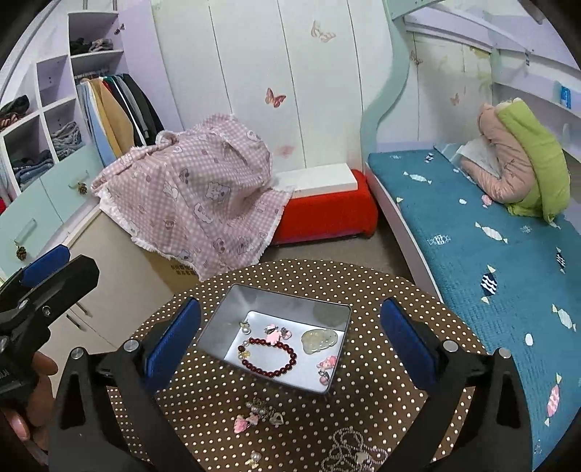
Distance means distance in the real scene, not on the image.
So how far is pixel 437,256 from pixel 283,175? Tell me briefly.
Roughly 1.031m.
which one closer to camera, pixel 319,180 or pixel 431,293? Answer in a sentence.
Pixel 431,293 is closer.
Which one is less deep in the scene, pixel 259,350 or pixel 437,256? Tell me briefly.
Closer: pixel 259,350
